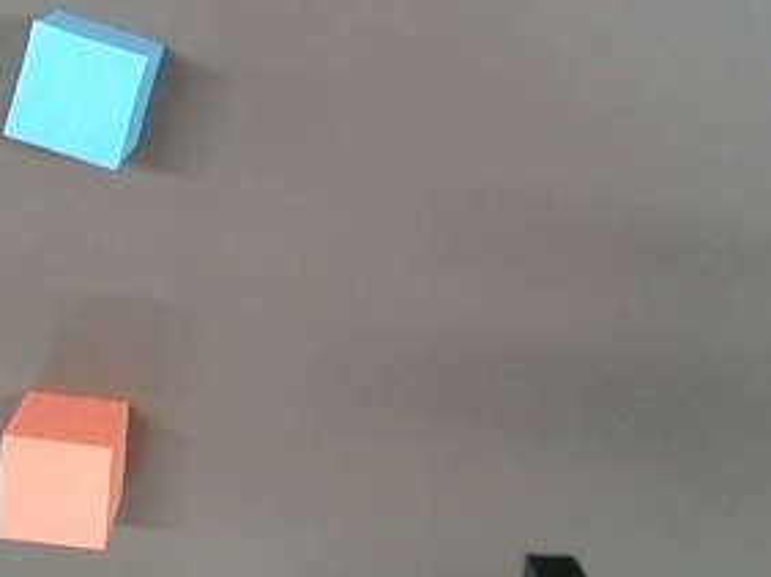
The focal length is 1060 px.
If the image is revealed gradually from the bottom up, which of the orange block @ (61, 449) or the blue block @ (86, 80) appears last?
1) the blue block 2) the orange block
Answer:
1) the blue block
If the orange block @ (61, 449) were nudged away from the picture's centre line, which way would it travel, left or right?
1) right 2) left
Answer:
2) left
